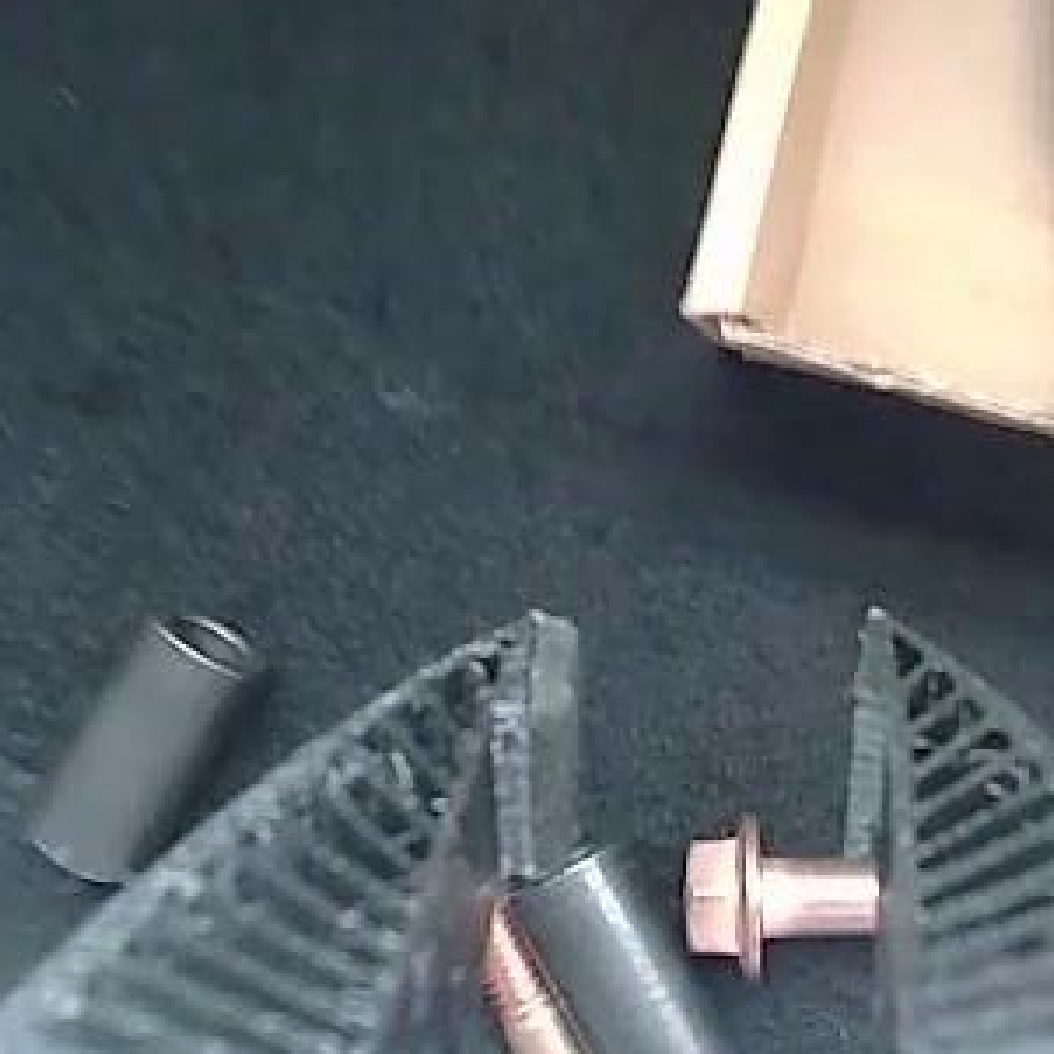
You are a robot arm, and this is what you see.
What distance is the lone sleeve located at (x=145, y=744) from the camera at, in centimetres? 21 cm.
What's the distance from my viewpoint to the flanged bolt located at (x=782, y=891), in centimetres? 20 cm.
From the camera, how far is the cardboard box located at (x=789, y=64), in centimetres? 17 cm.
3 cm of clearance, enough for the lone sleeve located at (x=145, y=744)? Yes.
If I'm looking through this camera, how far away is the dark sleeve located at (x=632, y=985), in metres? 0.20 m.
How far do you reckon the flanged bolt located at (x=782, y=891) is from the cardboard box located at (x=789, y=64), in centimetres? 10 cm.
